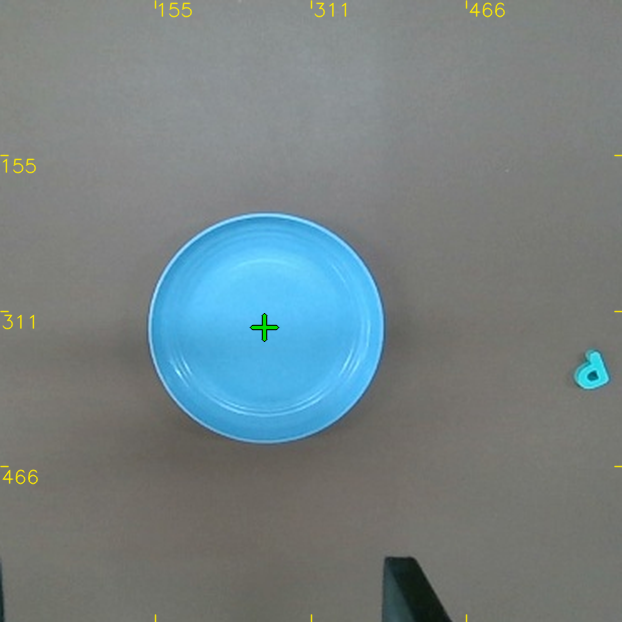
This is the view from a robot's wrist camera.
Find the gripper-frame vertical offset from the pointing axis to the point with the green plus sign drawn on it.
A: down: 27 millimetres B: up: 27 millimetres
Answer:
B
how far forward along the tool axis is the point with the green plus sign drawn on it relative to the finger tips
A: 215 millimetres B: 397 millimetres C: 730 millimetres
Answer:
B
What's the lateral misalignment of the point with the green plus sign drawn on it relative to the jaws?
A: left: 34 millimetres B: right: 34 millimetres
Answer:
B
